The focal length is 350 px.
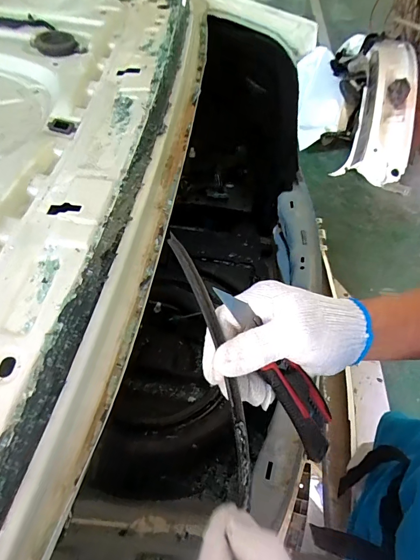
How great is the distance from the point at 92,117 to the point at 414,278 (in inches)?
74.54

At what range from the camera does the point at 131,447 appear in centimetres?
76.0

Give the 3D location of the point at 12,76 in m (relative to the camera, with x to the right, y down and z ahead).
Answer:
(-0.277, -0.283, 0.515)

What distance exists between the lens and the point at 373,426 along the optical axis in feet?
2.610

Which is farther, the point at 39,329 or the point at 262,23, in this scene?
the point at 262,23

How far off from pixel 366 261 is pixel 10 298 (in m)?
1.920

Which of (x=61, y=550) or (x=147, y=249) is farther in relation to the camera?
(x=61, y=550)

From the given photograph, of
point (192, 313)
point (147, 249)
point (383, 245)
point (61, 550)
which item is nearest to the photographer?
point (147, 249)

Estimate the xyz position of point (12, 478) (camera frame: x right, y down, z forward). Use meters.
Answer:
(-0.127, 0.128, 0.218)

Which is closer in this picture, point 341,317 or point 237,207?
point 341,317

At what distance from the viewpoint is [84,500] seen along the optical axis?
2.399ft

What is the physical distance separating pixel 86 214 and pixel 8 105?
0.793ft

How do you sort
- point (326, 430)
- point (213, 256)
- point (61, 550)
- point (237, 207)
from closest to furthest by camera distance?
point (61, 550) → point (326, 430) → point (213, 256) → point (237, 207)

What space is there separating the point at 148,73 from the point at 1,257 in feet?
1.174

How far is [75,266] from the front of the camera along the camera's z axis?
0.329 m

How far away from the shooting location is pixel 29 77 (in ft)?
1.693

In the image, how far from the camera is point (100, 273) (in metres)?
0.309

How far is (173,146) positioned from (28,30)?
30.1 cm

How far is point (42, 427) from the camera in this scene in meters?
0.237

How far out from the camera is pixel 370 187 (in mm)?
2353

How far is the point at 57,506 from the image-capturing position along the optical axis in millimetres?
244

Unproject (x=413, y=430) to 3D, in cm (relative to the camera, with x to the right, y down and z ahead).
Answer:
(28.5, 21.0, 46.7)

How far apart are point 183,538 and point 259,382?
0.590 m
